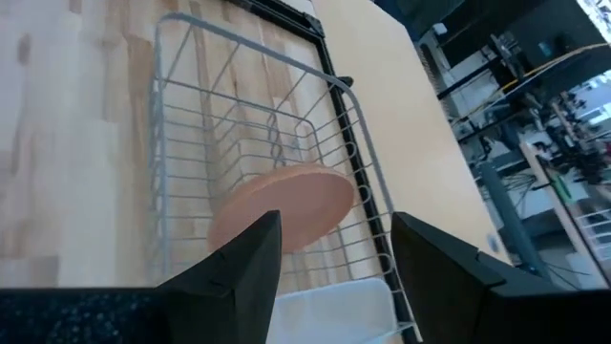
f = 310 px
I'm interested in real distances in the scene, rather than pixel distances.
The direct distance between pixel column 213, row 41 and pixel column 508, row 238 works out to 245.5 cm.
Along the camera's viewing axis, pixel column 213, row 41 is 56.4 cm out.
Of pixel column 109, row 124 and pixel column 334, row 103, nearest the camera position is pixel column 109, row 124.
Measured from the camera, the closer of pixel column 385, row 231 and pixel column 493, row 108 is pixel column 385, row 231.
The range from the camera to pixel column 508, row 238 is 225.0 cm.
The range from the camera to pixel column 496, row 86 is 258.3 cm.
